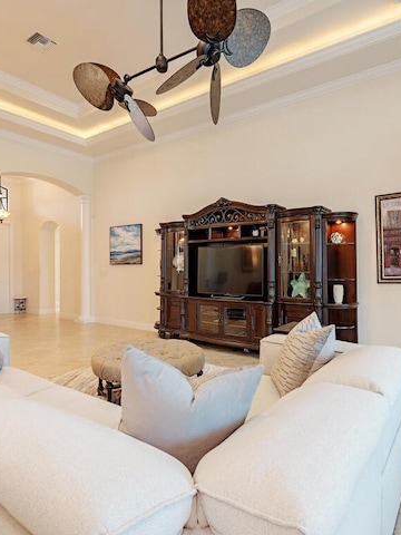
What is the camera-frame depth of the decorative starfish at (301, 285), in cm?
437.5
